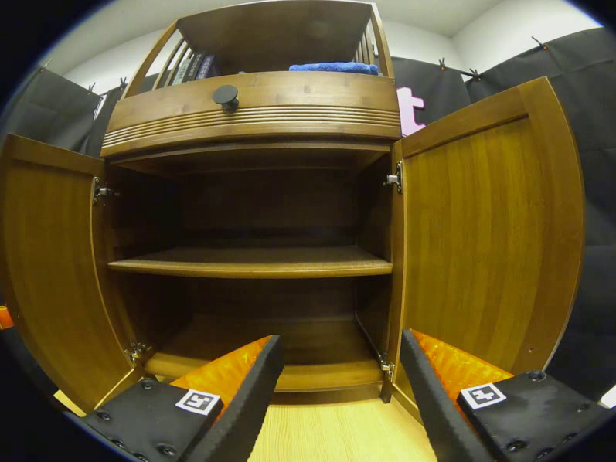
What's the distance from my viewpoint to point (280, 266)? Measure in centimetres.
42.3
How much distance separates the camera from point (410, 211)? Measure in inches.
14.1
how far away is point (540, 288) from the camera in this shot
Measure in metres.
0.129
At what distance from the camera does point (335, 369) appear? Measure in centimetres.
50.1
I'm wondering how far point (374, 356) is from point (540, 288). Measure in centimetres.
52.4
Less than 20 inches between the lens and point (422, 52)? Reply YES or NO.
NO
